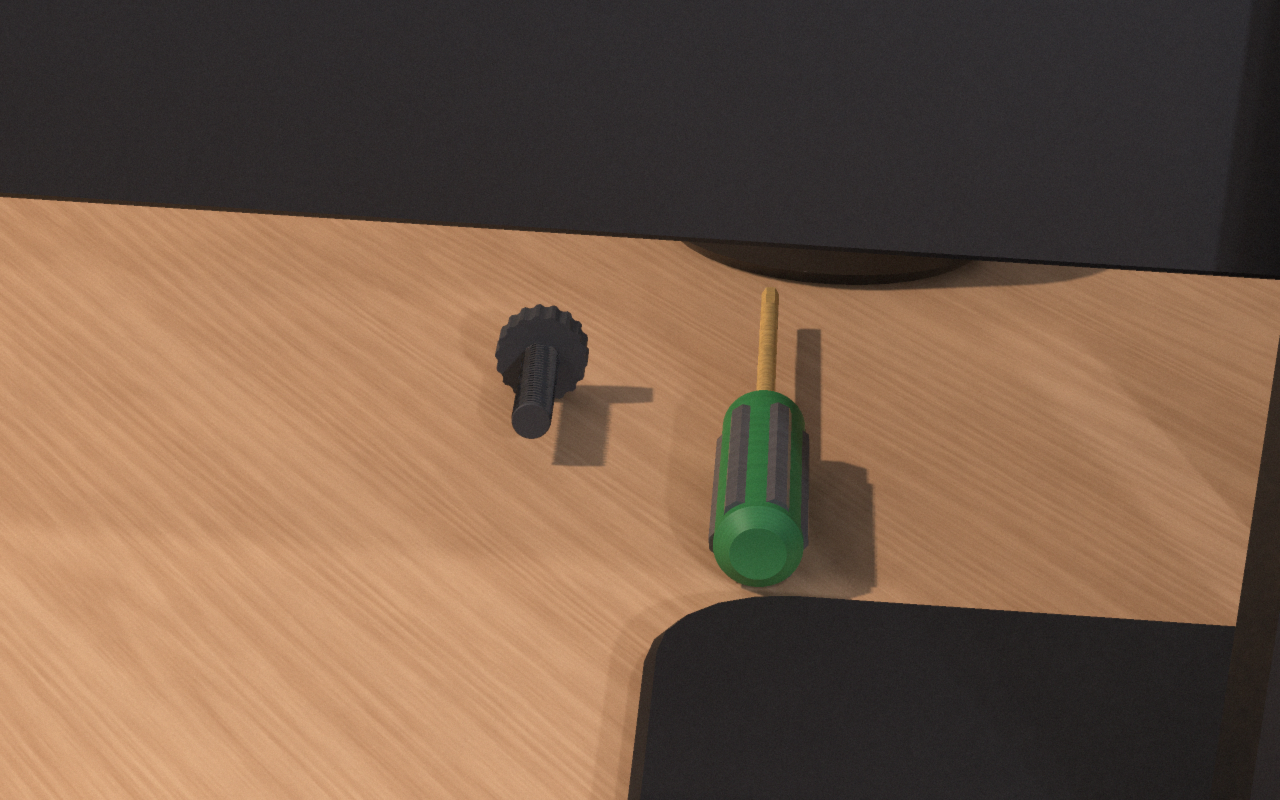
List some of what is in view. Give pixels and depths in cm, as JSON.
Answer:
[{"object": "bolt", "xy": [540, 364], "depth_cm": 55.9}]

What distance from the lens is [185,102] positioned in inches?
14.09

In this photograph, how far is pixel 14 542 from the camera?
505mm

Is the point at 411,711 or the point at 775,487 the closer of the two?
the point at 411,711

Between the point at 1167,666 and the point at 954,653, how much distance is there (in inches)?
1.40

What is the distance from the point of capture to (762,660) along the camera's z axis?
1.499 ft

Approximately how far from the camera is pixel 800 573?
509mm

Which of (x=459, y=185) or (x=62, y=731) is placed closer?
(x=459, y=185)

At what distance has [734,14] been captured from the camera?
1.145 feet

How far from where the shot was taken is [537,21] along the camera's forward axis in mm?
351

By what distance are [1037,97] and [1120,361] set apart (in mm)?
267

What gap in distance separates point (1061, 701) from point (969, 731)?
0.020m

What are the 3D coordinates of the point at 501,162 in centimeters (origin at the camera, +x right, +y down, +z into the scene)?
(-1.8, -3.1, 35.9)

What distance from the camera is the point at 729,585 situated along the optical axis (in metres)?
0.503

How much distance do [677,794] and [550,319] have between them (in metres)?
0.170

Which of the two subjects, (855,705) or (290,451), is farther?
(290,451)

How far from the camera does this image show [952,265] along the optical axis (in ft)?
2.137

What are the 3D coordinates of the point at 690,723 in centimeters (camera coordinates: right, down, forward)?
(0.8, 5.1, 43.7)
